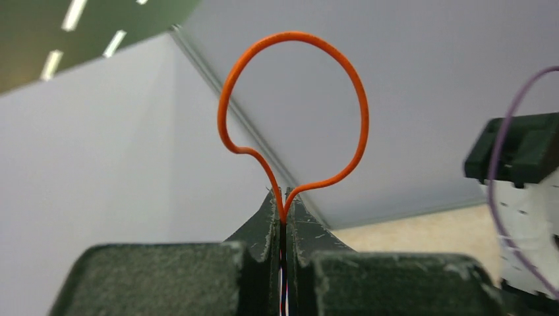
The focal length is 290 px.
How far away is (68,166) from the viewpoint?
643mm

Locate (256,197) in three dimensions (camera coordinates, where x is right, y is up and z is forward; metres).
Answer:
(-0.099, -0.139, 1.013)

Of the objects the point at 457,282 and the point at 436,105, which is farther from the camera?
the point at 436,105

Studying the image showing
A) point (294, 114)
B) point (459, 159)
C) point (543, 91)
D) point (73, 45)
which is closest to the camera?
point (543, 91)

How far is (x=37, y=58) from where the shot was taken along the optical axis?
2687 mm

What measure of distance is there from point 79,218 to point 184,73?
53.4 cm

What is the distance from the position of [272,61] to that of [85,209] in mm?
643

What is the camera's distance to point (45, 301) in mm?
552

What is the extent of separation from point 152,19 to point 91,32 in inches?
25.89

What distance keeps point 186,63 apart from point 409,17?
0.69 m

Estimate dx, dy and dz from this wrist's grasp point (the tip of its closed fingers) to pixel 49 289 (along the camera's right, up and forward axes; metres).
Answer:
(-0.467, -0.243, 0.412)

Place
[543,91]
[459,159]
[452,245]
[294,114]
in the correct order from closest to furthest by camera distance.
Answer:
[543,91] < [452,245] < [459,159] < [294,114]

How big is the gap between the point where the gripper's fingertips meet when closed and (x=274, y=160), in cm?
96.7

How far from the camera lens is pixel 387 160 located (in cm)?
93.7

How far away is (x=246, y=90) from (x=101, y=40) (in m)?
2.93

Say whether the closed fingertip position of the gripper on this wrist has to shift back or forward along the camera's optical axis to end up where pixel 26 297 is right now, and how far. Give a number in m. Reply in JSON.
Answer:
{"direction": "forward", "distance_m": 0.387}

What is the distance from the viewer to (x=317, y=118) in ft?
3.12

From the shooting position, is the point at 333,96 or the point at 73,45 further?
the point at 73,45

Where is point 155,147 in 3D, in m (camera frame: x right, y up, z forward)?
(-0.361, 0.029, 0.798)

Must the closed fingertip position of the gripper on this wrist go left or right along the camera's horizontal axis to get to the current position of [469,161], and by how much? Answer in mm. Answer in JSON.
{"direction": "right", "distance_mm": 269}

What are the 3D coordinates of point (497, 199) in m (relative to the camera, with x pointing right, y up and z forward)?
(0.295, -0.057, 0.390)

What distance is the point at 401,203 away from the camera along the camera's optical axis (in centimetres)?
101.5

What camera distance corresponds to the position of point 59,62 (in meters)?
2.79

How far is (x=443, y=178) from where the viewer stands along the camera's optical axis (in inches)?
35.26

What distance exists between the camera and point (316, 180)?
1115 mm

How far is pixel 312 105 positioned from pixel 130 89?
1.772 feet
